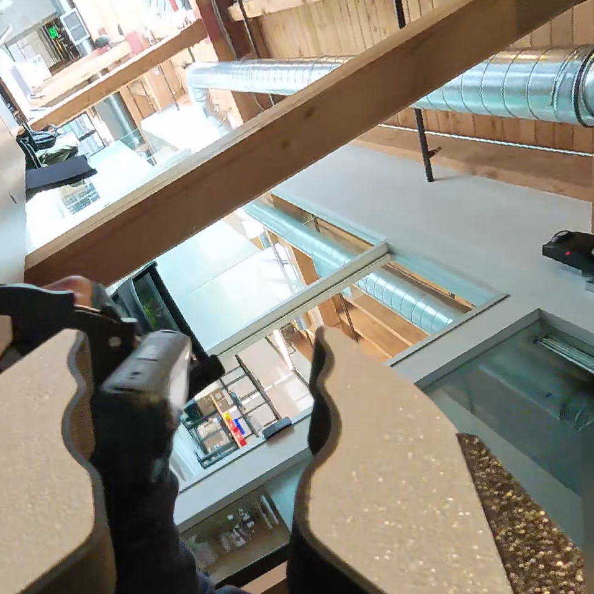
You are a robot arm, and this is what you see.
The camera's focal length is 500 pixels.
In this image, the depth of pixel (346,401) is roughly 0.1 m.
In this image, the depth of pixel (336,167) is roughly 4.8 m.
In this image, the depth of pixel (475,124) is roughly 4.0 m.
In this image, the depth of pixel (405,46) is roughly 1.7 m.
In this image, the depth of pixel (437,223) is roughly 3.4 m.
